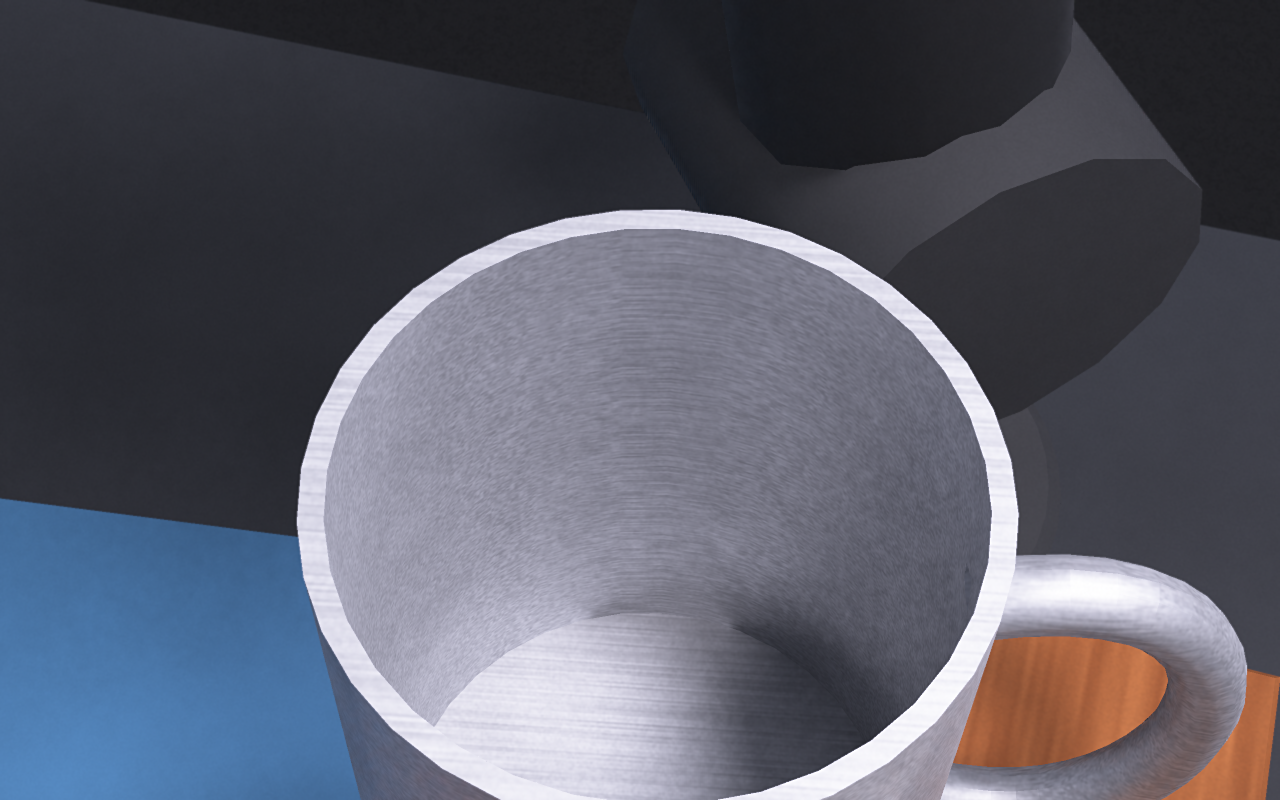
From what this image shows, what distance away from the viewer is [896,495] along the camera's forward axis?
0.913 feet

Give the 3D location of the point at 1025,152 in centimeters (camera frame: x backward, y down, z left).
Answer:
(-39.6, -4.7, -7.3)

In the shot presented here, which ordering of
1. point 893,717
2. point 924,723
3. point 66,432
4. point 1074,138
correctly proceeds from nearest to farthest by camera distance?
point 924,723
point 893,717
point 1074,138
point 66,432

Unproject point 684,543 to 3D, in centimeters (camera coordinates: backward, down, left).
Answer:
(-32.5, 2.2, -0.7)

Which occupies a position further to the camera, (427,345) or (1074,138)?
(1074,138)

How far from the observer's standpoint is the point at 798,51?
38.2 centimetres

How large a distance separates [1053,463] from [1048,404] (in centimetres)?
5.5

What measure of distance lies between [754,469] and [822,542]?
0.02m

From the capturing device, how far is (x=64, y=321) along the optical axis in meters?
0.63

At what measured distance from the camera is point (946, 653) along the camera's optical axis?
27.0cm

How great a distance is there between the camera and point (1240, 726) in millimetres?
340

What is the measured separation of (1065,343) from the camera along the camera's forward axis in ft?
1.48

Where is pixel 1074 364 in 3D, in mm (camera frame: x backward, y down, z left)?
(-461, -8, -96)

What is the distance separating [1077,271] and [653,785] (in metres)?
0.16

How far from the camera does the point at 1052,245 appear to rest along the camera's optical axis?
415 millimetres

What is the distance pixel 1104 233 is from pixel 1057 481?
15.8cm

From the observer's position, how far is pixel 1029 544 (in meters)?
0.55

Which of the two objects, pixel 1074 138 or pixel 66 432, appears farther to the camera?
pixel 66 432

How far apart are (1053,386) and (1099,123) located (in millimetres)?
79

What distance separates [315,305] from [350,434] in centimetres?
39.6

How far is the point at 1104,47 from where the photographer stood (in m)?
1.76

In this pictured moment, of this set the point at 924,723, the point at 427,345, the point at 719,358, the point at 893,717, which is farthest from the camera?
the point at 893,717

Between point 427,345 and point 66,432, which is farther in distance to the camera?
point 66,432
